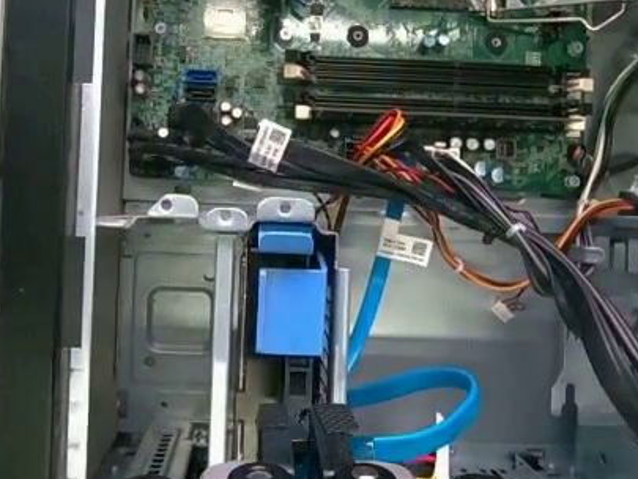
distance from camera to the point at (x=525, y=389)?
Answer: 36.7 centimetres
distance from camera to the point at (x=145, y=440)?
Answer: 31.9 centimetres
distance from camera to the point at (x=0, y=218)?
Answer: 16.5 centimetres
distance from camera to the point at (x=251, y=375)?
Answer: 19.9 centimetres
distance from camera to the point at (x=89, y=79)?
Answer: 17.2 centimetres
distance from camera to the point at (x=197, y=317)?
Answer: 34.2 centimetres
